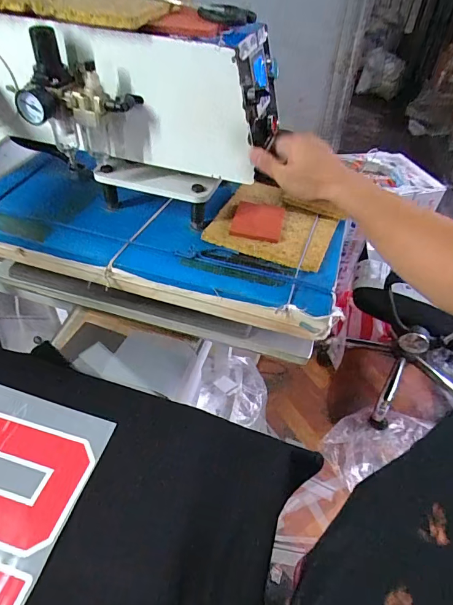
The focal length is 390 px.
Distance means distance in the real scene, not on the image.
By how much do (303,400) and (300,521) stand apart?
0.488 m

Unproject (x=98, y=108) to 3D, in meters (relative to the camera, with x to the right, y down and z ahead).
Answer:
(-0.163, -0.247, 0.504)

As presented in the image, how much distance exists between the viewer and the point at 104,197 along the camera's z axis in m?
0.665

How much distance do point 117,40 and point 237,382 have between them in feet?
2.926

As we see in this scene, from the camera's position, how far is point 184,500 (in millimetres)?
535

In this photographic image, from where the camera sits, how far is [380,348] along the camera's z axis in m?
1.764

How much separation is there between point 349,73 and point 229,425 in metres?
1.654

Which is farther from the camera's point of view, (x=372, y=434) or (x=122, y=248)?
(x=372, y=434)

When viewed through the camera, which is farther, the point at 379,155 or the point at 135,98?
the point at 379,155

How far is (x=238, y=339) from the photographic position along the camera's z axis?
67.6 centimetres

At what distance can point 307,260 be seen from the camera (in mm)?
586

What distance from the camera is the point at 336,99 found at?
1.785 metres

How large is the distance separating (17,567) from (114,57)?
59.4 centimetres

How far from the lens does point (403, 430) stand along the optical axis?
159.1 cm

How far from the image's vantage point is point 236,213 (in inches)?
25.66

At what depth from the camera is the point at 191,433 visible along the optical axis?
0.558 meters

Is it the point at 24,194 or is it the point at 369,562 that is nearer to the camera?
the point at 369,562

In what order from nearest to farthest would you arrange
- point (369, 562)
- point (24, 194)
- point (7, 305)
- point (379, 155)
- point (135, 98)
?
point (369, 562) < point (135, 98) < point (24, 194) < point (7, 305) < point (379, 155)

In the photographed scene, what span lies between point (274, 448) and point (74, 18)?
60.2 centimetres

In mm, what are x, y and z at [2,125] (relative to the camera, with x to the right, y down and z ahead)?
(-357, -281, 630)

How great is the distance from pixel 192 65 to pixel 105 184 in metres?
0.240

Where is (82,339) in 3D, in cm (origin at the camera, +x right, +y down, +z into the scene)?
(-28.1, 7.1, 77.2)

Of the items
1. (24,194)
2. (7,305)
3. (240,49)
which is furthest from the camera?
(7,305)
